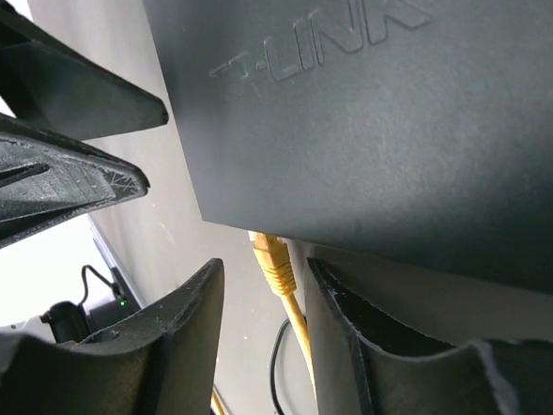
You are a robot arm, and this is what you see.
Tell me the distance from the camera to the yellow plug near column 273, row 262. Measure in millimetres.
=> 147 millimetres.
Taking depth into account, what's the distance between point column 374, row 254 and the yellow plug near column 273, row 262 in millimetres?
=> 65 millimetres.
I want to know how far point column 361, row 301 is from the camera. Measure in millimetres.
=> 99 millimetres.
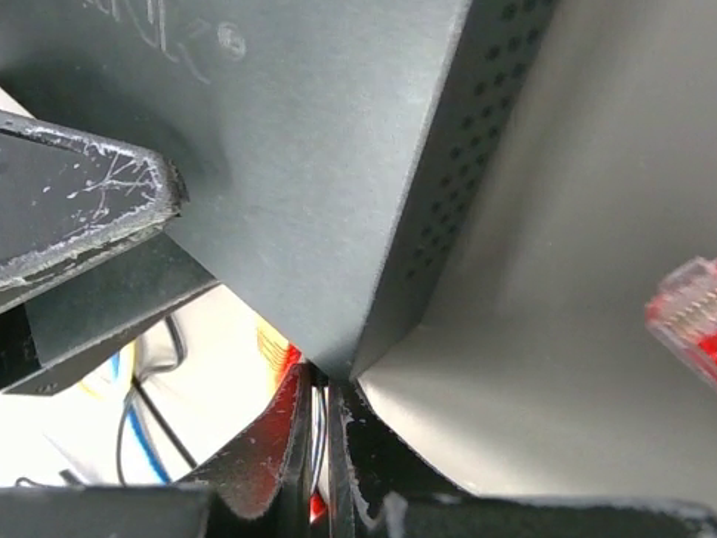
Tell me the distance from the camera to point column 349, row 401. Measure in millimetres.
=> 113 millimetres.
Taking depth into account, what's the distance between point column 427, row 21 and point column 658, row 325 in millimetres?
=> 55 millimetres.
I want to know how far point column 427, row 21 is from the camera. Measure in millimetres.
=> 66 millimetres.
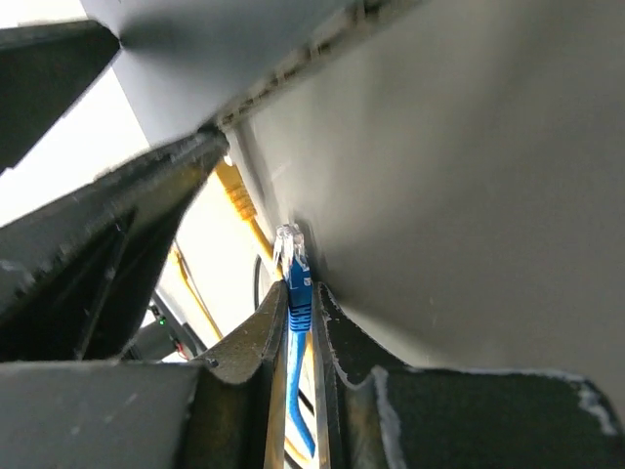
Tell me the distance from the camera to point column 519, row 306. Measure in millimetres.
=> 81 millimetres.
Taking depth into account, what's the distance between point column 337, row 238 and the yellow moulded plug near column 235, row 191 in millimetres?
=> 49 millimetres.
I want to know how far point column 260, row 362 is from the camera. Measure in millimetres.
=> 74 millimetres.
